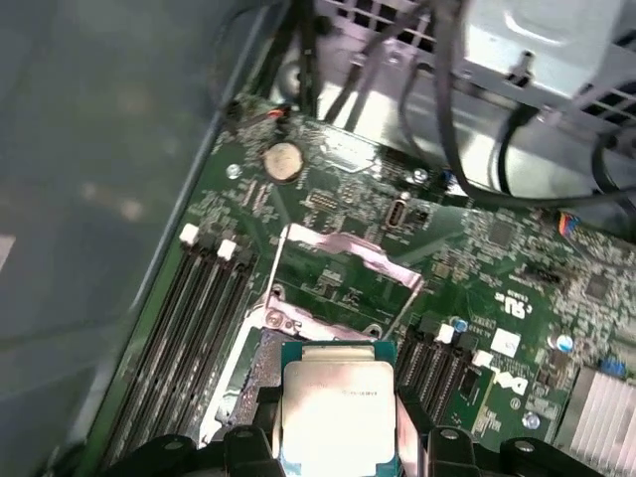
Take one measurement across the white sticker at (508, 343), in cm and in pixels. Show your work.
Real span ≈ 1.4 cm
Edges: (493, 338), (517, 347)
Apparent span = sqrt((517 - 493)^2 + (347 - 338)^2) = 26 px
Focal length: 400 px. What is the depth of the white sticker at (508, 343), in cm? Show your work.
Depth = focal length * real span / apparent span = 400 * 1.4 / 26 = 21.5 cm
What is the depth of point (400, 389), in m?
0.148
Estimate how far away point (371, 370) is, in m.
0.150
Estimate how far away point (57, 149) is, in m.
0.113
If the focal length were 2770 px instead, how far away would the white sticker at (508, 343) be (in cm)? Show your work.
Depth = focal length * real span / apparent span = 2770 * 1.4 / 26 = 149.2 cm
